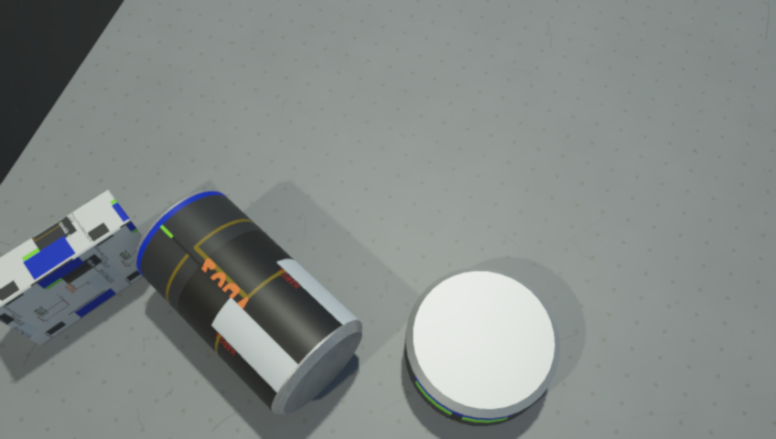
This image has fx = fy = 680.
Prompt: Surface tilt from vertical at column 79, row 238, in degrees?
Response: 90 degrees

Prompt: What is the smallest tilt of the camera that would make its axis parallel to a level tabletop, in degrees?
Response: 64 degrees

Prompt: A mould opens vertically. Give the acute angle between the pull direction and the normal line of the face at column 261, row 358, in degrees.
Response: 37 degrees

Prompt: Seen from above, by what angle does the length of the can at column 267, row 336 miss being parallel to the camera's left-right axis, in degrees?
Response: 44 degrees

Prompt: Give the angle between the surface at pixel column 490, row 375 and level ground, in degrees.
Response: 0 degrees

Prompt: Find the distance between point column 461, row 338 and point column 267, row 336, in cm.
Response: 11 centimeters

